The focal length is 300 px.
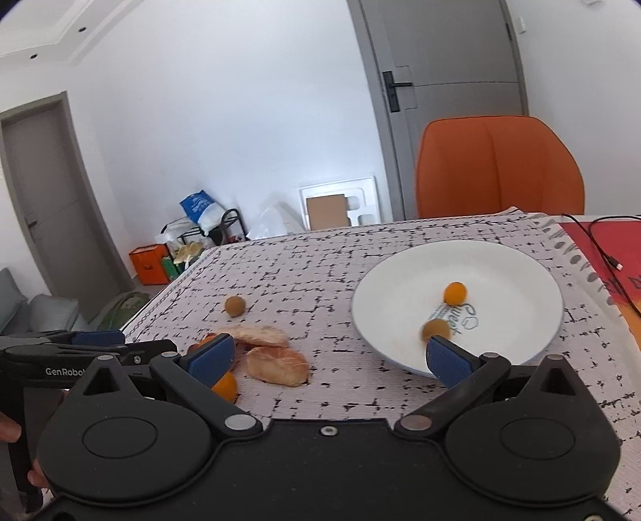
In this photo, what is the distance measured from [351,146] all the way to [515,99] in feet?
3.290

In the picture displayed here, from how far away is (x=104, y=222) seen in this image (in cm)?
212.0

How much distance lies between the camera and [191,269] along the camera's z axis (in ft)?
1.796

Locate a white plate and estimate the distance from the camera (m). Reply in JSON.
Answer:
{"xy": [520, 276], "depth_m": 0.269}

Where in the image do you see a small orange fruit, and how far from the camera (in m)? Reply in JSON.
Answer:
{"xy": [455, 291], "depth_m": 0.284}

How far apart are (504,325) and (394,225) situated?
0.297 meters

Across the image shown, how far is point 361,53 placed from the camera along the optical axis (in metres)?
1.307

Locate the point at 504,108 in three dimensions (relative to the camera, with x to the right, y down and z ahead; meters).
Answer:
(0.955, -0.852, 1.265)

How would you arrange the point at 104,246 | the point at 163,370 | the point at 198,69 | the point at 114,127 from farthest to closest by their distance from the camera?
the point at 104,246 → the point at 114,127 → the point at 198,69 → the point at 163,370

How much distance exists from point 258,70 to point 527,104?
156.8 centimetres

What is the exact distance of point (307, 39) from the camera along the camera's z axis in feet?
4.354

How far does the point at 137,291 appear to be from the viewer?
2.354m

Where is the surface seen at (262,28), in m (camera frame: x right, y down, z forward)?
(-0.397, -1.399, 1.326)

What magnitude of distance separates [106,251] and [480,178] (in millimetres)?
2877

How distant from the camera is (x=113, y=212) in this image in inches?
86.58

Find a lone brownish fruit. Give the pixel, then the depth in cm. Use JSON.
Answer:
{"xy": [234, 305], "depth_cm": 36.1}

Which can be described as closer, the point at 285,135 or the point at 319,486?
the point at 319,486

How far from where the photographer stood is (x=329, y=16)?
4.039 ft

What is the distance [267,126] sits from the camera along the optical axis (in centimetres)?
165.6
